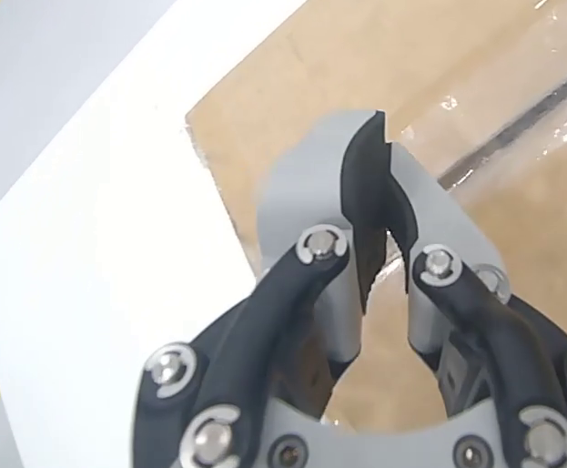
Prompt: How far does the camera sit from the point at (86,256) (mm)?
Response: 545 millimeters or so.

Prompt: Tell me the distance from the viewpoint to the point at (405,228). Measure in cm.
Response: Somewhere near 10.3 centimeters.

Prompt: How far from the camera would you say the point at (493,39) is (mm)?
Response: The camera is 152 millimeters from the point at (493,39).

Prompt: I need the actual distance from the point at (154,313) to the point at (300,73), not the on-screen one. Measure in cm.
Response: They're about 34.2 centimeters apart.

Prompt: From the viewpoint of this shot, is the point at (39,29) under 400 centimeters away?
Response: Yes

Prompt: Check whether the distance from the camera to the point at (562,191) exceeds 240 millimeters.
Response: No

